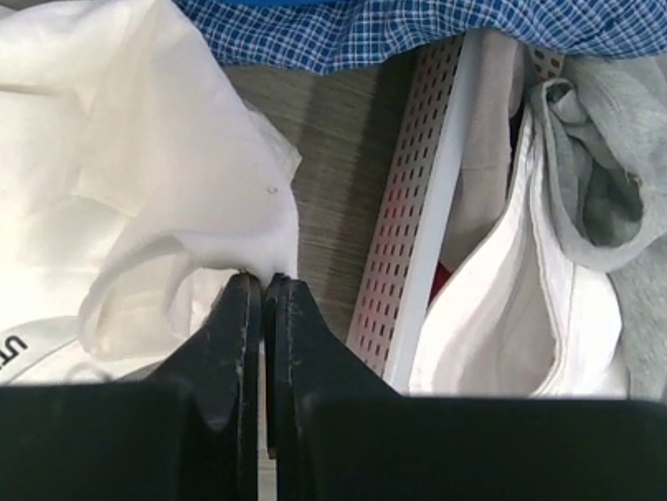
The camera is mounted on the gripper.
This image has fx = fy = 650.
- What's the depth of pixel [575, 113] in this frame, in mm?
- around 323 mm
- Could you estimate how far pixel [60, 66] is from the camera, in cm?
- around 26.4 cm
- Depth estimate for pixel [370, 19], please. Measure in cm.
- around 28.7 cm
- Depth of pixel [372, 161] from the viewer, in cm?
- around 39.8 cm
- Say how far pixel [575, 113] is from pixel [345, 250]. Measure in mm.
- around 148 mm
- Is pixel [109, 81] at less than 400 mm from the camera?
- yes
